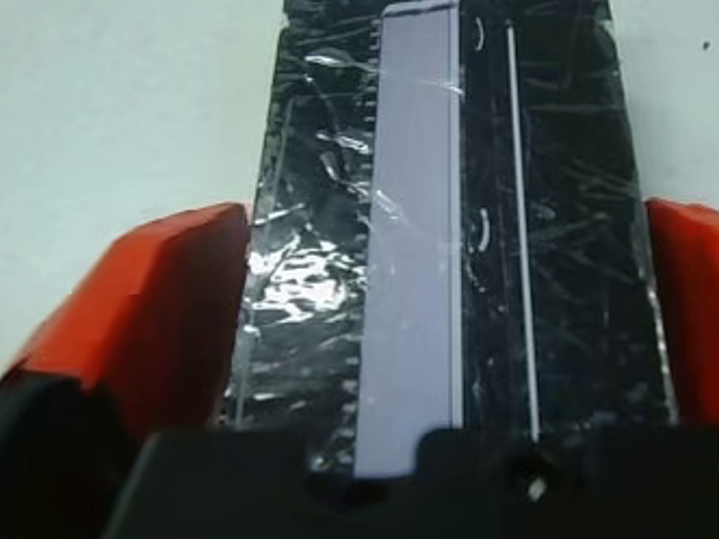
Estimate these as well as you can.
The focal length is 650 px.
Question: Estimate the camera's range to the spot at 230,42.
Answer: Around 152 mm.

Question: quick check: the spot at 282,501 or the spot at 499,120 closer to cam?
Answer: The spot at 282,501 is nearer the lens.

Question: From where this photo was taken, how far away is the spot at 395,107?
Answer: The depth is 108 mm.

